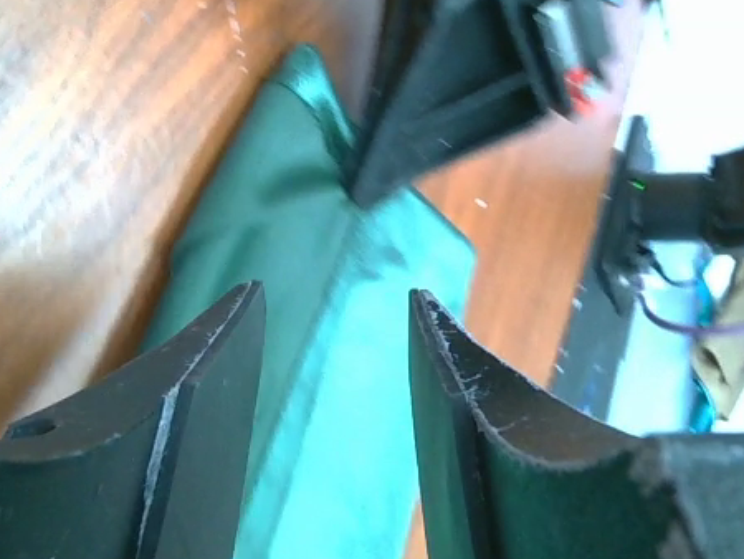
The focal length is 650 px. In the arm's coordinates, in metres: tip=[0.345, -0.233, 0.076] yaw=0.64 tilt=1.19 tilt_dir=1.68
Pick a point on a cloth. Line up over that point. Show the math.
Cloth: pixel (331, 485)
Going straight down, the gripper lands at: (179, 288)
Gap right in the image ≈ 0.070 m
Gap up in the image ≈ -0.075 m
Image right, in the arm's axes = (cos(yaw), sin(yaw)) = (cos(0.64), sin(0.64)) = (0.802, 0.597)
Image up, in the arm's axes = (-sin(yaw), cos(yaw)) = (-0.597, 0.802)
Move = gap right × image right + gap up × image up = 0.070 × (0.802, 0.597) + (-0.075) × (-0.597, 0.802) = (0.101, -0.018) m
Goal = tip + move = (0.345, -0.233) + (0.101, -0.018) = (0.446, -0.251) m
Length of the move = √(0.101² + (-0.018)²) = 0.103 m
Lined up before moving (within 0.02 m)? 0.103 ≥ 0.02, so no
